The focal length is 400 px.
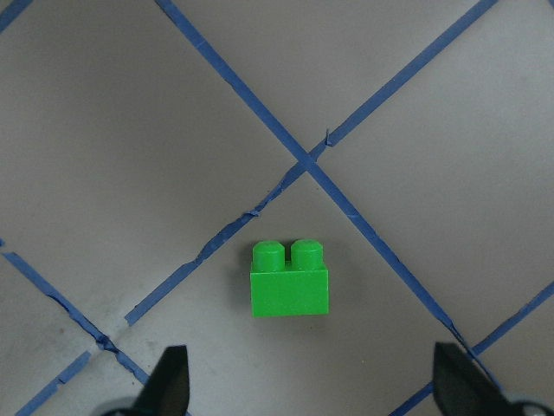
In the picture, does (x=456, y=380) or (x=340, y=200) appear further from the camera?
(x=340, y=200)

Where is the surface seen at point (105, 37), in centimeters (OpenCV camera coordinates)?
(-13.5, -13.3, 31.3)

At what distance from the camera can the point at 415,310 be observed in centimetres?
36.3

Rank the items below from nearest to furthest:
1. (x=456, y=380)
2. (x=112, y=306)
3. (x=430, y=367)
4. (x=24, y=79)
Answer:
(x=456, y=380) < (x=24, y=79) < (x=112, y=306) < (x=430, y=367)

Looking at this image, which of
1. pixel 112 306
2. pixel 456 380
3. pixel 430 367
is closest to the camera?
pixel 456 380

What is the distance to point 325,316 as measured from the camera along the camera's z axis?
0.36m

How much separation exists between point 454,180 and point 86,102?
31.0 centimetres

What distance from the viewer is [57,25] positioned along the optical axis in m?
0.31

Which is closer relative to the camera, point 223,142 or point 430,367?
point 223,142

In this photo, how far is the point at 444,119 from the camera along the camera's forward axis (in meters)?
0.34

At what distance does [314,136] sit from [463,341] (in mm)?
233

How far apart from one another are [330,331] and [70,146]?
0.890 ft

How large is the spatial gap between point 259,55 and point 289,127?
0.200ft

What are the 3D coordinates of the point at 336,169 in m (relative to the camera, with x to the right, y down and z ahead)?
(0.048, -0.032, 0.338)

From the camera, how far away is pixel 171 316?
35.5cm

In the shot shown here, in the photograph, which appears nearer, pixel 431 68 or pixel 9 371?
pixel 431 68

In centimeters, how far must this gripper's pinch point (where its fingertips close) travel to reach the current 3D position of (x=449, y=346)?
5.3

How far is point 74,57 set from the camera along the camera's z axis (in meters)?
0.31

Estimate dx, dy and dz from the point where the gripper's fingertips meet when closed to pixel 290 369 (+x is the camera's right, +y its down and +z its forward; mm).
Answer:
(-1, 90, 208)

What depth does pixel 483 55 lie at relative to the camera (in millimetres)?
327

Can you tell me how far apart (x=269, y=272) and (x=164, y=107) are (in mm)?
157

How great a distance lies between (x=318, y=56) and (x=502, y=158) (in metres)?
0.18

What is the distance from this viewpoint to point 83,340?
13.97 inches

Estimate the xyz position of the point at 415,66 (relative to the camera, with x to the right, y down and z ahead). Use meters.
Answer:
(0.111, -0.115, 0.327)

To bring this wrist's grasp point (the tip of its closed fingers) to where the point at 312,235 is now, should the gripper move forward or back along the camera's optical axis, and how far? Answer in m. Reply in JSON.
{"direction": "forward", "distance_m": 0.187}

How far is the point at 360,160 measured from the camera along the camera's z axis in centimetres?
33.8

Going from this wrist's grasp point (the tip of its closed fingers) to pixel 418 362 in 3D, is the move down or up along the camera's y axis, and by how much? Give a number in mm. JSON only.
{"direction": "down", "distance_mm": 86}
